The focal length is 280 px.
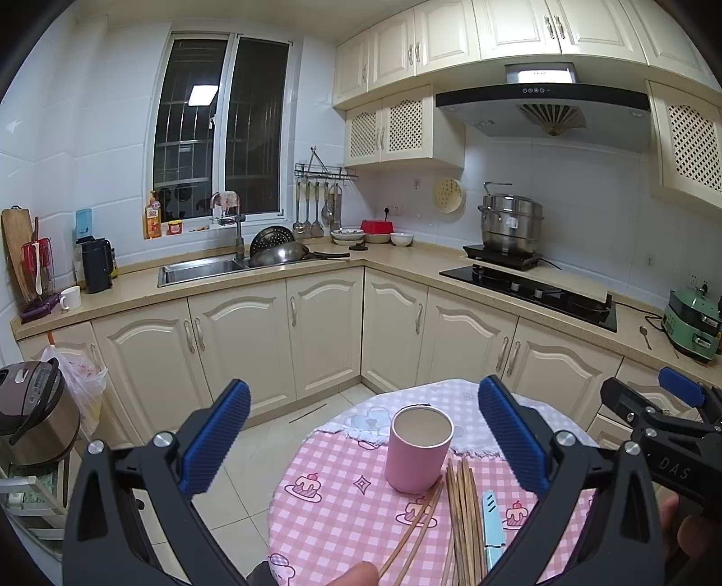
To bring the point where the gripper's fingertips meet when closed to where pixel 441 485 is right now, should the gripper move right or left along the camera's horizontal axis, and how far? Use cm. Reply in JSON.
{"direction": "right", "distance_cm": 11.4}

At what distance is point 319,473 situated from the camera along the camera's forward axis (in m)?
0.353

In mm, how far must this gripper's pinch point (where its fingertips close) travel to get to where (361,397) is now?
1528

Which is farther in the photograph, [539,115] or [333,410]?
[333,410]

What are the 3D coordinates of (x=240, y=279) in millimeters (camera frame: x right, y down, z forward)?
(-486, -87, 1020)

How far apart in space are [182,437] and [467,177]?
1.701 meters

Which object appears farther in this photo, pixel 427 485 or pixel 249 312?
pixel 249 312

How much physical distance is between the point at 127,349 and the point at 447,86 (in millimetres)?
1891

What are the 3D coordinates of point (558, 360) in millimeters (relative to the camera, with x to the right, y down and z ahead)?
(638, 193, 735)

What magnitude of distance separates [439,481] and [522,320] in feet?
2.220

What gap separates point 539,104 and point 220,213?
1.623 m

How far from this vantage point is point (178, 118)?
107.0 cm

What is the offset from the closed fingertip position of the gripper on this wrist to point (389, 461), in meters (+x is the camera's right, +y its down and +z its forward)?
(0.035, 0.183, 0.202)

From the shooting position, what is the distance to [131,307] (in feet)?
2.453

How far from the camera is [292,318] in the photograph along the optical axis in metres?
1.231

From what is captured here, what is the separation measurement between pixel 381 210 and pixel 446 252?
66.6 cm

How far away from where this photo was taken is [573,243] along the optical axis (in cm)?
105.8

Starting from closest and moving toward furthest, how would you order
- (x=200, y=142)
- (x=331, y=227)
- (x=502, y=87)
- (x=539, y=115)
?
(x=502, y=87) → (x=539, y=115) → (x=200, y=142) → (x=331, y=227)

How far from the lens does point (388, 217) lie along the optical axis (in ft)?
6.563

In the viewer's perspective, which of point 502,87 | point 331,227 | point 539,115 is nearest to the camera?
point 502,87

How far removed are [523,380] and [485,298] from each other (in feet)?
1.091

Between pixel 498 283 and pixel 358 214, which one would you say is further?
pixel 358 214

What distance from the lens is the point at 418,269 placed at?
122.0cm

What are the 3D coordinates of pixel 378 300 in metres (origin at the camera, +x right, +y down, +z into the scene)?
(0.074, -0.006, 1.384)

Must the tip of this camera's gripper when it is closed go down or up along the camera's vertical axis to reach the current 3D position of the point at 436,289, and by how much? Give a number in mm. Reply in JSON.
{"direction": "up", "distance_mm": 84}

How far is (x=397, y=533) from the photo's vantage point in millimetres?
258

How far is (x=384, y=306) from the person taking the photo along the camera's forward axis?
136.0cm
